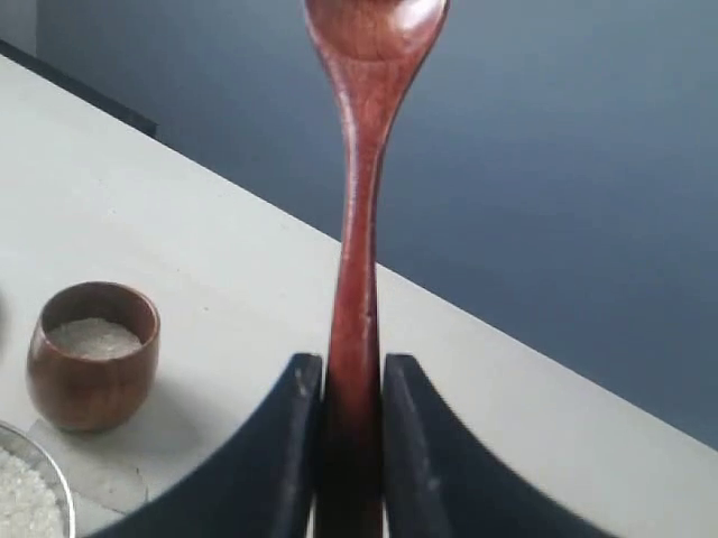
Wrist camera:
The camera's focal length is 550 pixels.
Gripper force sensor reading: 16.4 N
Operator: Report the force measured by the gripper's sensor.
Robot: 16.4 N
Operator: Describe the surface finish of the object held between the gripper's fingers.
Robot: smooth and glossy
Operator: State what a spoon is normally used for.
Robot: stirring, scooping or serving food
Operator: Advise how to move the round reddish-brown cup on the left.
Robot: Keep it upright and move it slowly so its contents don't spill.
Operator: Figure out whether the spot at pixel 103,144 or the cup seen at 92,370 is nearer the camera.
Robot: The cup seen at 92,370
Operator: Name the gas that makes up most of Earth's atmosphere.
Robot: nitrogen
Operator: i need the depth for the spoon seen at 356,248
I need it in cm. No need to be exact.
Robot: 12 cm
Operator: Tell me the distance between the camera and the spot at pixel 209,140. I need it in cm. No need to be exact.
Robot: 97 cm
